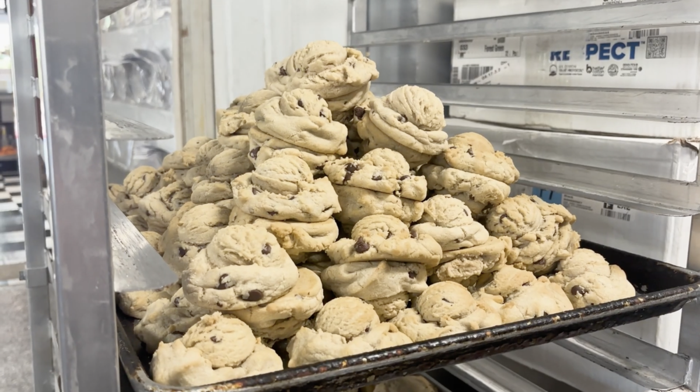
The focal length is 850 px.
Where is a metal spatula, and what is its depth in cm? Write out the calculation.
Location: (135, 258)
Endpoints: (108, 202), (153, 289)
Span in the image = √((153 − 108)² + (289 − 202)²) = 98 px
Actual span ≈ 7.2 cm
Distance from the camera = focal length × actual span / span in the image = 850 × 7.2 / 98 = 62.4 cm
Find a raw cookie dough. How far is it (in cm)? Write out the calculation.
Location: (343, 333)
Endpoints: (287, 346), (395, 326)
Span in the image = √((395 − 287)² + (346 − 326)²) = 110 px
Actual span ≈ 9.1 cm
Distance from the camera = focal length × actual span / span in the image = 850 × 9.1 / 110 = 70.3 cm
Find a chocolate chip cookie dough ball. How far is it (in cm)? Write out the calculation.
Location: (213, 354)
Endpoints: (150, 364), (270, 349)
Span in the image = √((270 − 150)² + (364 − 349)²) = 121 px
Actual span ≈ 9.5 cm
Distance from the camera = focal length × actual span / span in the image = 850 × 9.5 / 121 = 66.7 cm
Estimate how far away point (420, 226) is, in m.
0.82
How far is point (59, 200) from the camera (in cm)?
55.2
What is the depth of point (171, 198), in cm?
93.7
